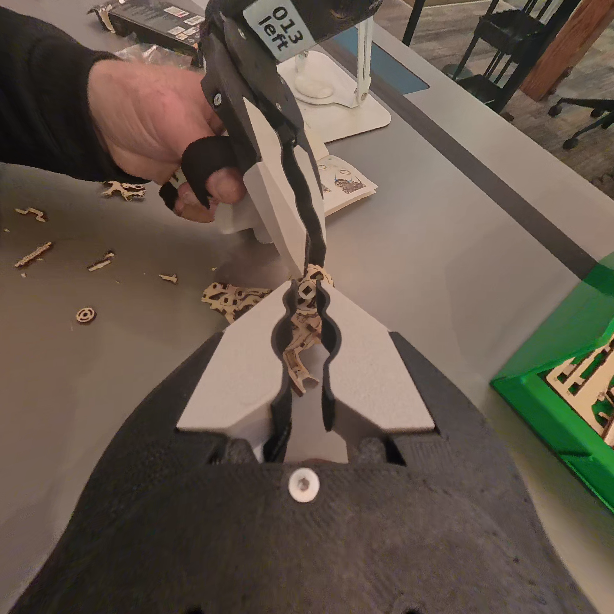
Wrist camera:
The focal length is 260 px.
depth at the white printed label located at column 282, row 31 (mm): 164
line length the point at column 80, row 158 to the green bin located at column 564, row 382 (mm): 432
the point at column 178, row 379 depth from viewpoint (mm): 76
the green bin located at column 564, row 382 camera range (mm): 233
